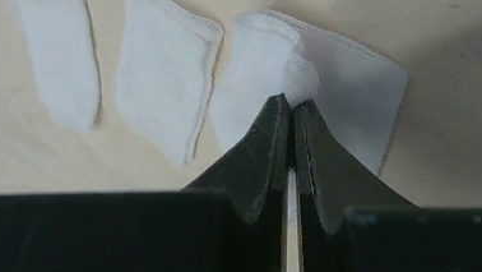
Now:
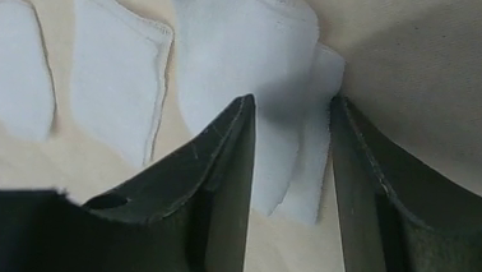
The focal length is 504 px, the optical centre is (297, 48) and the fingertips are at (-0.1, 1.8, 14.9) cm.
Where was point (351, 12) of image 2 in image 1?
[413, 19]
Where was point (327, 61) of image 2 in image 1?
[387, 75]
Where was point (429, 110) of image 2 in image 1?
out of view
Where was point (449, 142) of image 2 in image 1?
out of view
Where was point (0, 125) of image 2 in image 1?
[46, 113]
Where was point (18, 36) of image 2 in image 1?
[68, 26]
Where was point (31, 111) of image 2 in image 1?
[76, 101]
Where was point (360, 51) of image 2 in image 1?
[420, 62]
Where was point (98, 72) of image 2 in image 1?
[145, 66]
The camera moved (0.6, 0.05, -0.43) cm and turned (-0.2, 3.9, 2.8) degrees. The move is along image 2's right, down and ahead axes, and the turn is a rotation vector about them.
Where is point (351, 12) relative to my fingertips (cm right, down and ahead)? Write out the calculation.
In image 1: (413, 19)
Lens distortion: small
Corrected for the turn = (413, 19) rotated by (0.2, -3.9, -2.8) degrees = (376, 13)
Disparity in x = 376 − 351 = 25 px
Pixels from centre = 376 − 297 = 79 px
Depth = (focal length × move right − pixels from centre × move ahead) / disparity = (504 × 0.6 − 79 × (-0.43)) / 25 = (302.4 − (-33.97)) / 25 = 336.37 / 25 = 13.5 cm
Right of the camera = (x − centre x) × depth / focal length = (351 − 297) × 13.5 / 504 = 1.4 cm
Down from the camera = (y − centre y) × depth / focal length = (12 − 48) × 13.5 / 504 = -1.0 cm
From the fingertips = (right, down, depth) − fingertips = (1.4, -1.0, 13.5) − (-0.1, 1.8, 14.9) = (1.5, -2.8, -1.4) cm
Would the fingertips close on that exact spot? no
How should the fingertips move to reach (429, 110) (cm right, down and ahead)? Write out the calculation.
In image 1: out of view, so can't triangulate
Depth by eye ≈ 13.1 cm
Right of the camera = (x − centre x) × depth / focal length = (429 − 297) × 13.1 / 504 = 3.4 cm
Down from the camera = (y − centre y) × depth / focal length = (110 − 48) × 13.1 / 504 = 1.6 cm
From the fingertips = (right, down, depth) − fingertips = (3.4, 1.6, 13.1) − (-0.1, 1.8, 14.9) = (3.5, -0.2, -1.8) cm
Would the fingertips close on that exact spot? maybe
